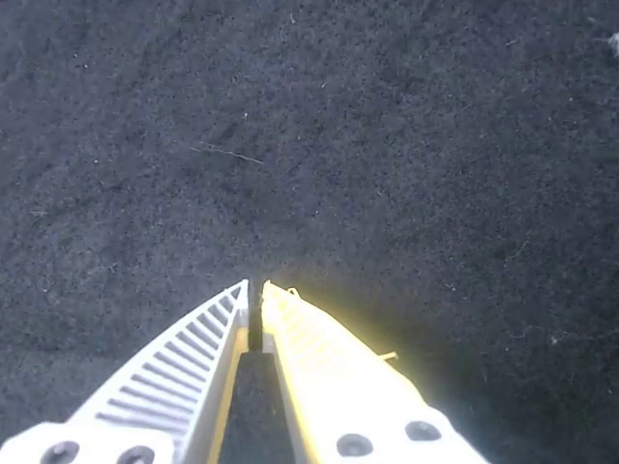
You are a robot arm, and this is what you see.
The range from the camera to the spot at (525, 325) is 128 mm.
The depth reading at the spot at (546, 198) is 132 mm.
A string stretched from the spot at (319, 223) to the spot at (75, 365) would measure 89 mm.
